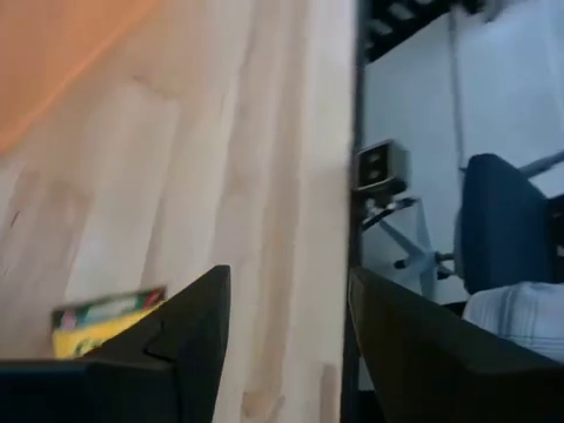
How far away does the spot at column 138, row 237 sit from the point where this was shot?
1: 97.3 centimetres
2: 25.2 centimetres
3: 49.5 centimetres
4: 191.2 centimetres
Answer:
2
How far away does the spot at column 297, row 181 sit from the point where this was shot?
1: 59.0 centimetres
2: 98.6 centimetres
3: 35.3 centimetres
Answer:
3
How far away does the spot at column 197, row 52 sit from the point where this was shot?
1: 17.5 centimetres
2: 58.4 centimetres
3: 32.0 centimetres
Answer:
3
